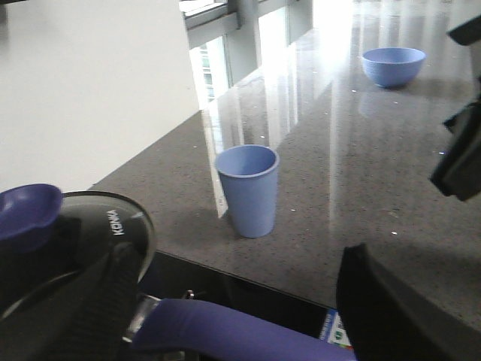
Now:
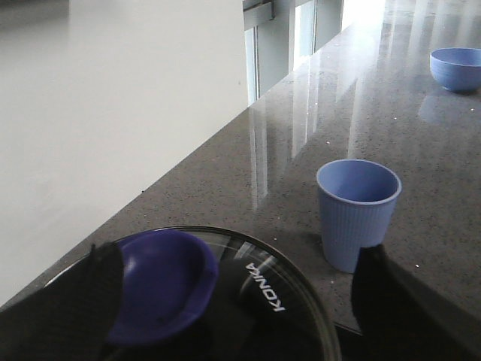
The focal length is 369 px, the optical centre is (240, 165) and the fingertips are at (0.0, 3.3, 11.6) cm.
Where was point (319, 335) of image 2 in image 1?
[147, 249]
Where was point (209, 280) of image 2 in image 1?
[55, 209]
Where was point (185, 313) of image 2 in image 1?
[29, 225]
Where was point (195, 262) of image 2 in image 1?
[49, 201]
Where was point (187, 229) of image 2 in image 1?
[81, 193]
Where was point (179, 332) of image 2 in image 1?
[21, 235]
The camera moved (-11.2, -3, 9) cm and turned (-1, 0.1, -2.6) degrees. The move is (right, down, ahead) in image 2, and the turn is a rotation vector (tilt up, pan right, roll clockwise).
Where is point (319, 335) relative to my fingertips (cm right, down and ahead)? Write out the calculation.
In image 1: (147, 249)
Lens distortion: small
With the camera's turn undone = (147, 249) rotated by (1, -0.1, 2.6) degrees = (143, 238)
Shift in x = 143 - 319 = -176 px
Pixels from centre = 143 - 240 = -97 px
Depth = (focal length * move right - pixels from centre * move ahead) / shift = (369 * (-11.2) - (-97) * 9) / (-176) = (-4132.8 - (-873)) / (-176) = -3259.8 / (-176) = 18.5 cm
Right of the camera = (x - centre x) * depth / focal length = (319 - 240) * 18.5 / 369 = 4.0 cm
Down from the camera = (y - centre y) * depth / focal length = (335 - 165) * 18.5 / 369 = 8.5 cm
Offset = (right, down, depth) - fingertips = (4.0, 8.5, 18.5) - (0.0, 3.3, 11.6) = (4.0, 5.2, 6.9) cm
Is that point where the fingertips would close? no
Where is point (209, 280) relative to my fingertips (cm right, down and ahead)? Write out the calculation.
In image 1: (55, 209)
Lens distortion: small
With the camera's turn undone = (55, 209) rotated by (1, -0.1, 2.6) degrees = (53, 194)
Shift in x = 53 - 209 = -156 px
Pixels from centre = 53 - 240 = -187 px
Depth = (focal length * move right - pixels from centre * move ahead) / shift = (369 * (-11.2) - (-187) * 9) / (-156) = (-4132.8 - (-1683)) / (-156) = -2449.8 / (-156) = 15.7 cm
Right of the camera = (x - centre x) * depth / focal length = (209 - 240) * 15.7 / 369 = -1.3 cm
Down from the camera = (y - centre y) * depth / focal length = (280 - 165) * 15.7 / 369 = 4.9 cm
Offset = (right, down, depth) - fingertips = (-1.3, 4.9, 15.7) - (0.0, 3.3, 11.6) = (-1.3, 1.6, 4.1) cm
Is that point where the fingertips would close? no
